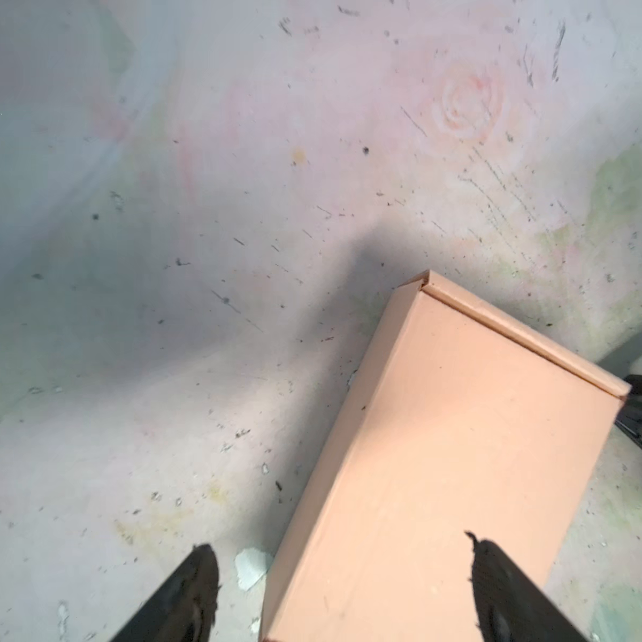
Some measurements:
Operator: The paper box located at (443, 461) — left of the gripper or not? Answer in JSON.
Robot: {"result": false}
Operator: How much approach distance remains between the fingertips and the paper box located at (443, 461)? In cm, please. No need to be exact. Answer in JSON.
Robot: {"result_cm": 4}
